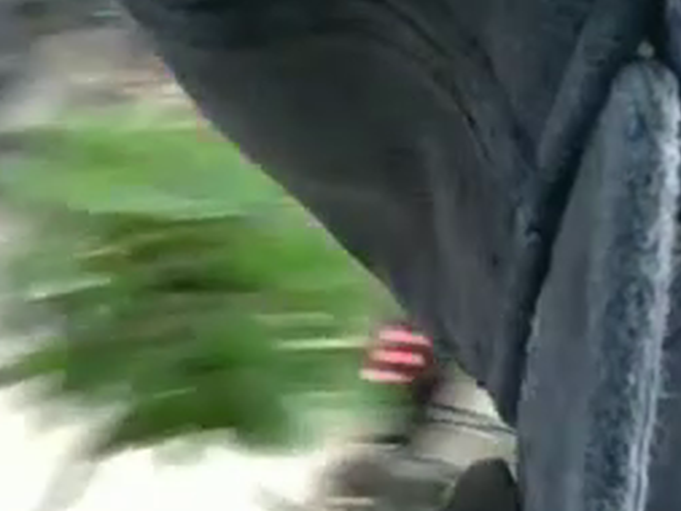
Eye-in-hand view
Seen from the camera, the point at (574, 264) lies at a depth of 7.5 cm.
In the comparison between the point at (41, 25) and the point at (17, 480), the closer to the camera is the point at (17, 480).
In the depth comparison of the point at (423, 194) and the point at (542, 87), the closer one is the point at (542, 87).
